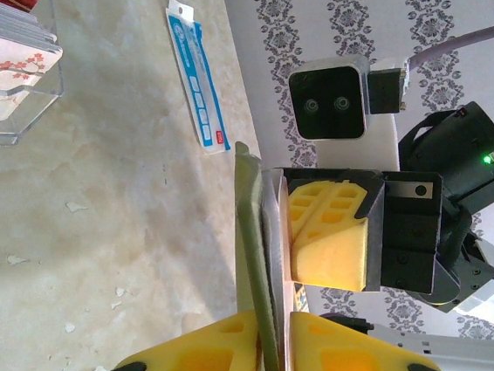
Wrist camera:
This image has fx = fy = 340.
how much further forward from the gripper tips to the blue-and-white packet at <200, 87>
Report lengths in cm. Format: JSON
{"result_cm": 39.0}
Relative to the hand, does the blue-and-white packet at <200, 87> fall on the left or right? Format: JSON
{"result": "left"}
